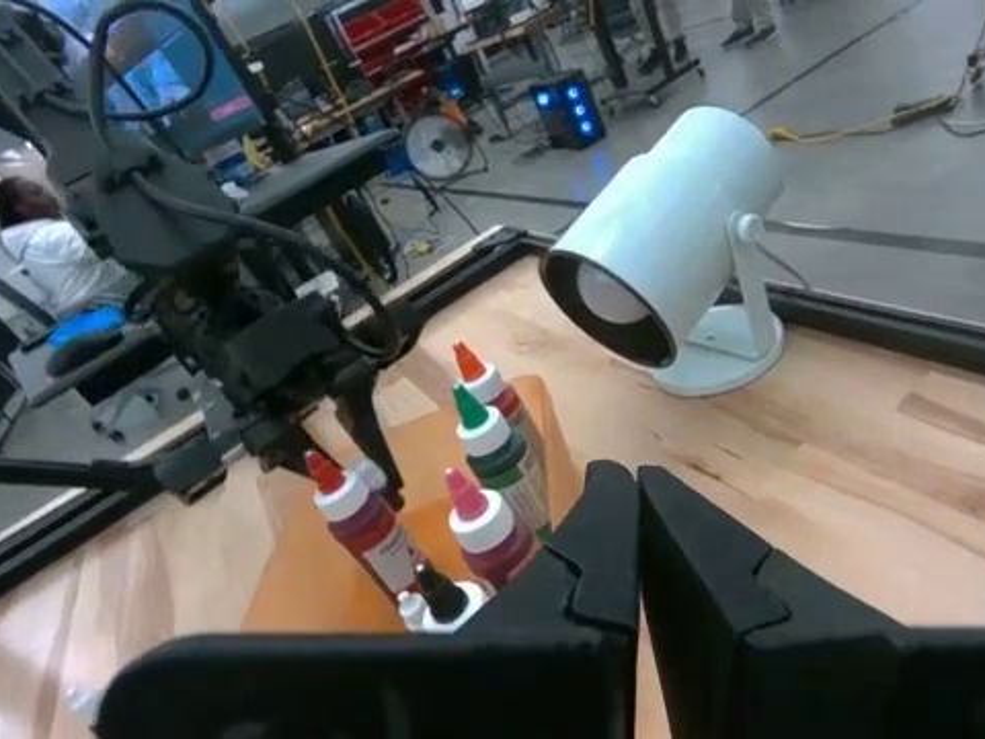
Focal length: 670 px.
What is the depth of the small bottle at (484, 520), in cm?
30.8
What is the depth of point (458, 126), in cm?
477.6
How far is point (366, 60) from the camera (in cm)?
429.0
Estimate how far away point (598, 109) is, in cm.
468.4
